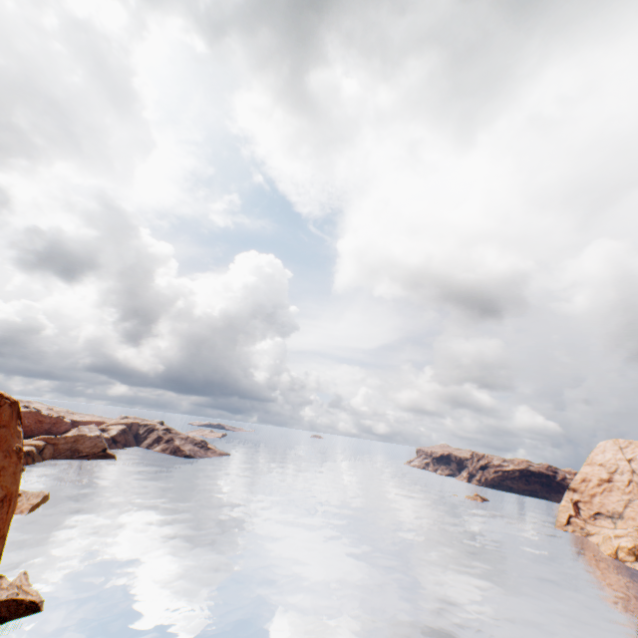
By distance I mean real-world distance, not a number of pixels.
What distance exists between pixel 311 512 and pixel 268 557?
91.7 ft

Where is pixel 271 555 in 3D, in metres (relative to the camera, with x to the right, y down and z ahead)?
(-7.43, 37.13, 50.03)

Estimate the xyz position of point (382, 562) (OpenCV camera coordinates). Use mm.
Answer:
(10523, 40519, 53031)

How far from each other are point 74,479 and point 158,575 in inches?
2036

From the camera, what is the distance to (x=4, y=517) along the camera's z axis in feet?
122

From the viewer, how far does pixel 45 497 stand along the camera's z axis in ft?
190

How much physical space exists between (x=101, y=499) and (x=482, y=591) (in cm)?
7062

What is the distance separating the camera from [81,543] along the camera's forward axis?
149ft

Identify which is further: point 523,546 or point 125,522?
point 523,546

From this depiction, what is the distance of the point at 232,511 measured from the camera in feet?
224

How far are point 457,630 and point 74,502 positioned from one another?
220ft

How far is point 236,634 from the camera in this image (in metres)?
31.6

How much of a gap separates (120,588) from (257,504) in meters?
42.2

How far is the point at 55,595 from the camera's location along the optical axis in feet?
111

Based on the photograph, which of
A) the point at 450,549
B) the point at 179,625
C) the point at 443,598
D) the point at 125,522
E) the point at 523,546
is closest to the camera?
the point at 179,625

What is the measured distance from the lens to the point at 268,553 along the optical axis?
50594 millimetres

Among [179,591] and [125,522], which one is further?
[125,522]

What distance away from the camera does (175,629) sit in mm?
31188

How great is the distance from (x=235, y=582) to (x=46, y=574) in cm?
2178

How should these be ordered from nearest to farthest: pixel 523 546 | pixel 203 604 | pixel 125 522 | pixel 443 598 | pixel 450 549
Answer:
1. pixel 203 604
2. pixel 443 598
3. pixel 125 522
4. pixel 450 549
5. pixel 523 546

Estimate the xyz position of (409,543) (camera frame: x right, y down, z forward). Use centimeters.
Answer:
(1798, 4479, 6356)

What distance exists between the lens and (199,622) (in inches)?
1284

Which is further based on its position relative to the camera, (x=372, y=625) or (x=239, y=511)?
(x=239, y=511)
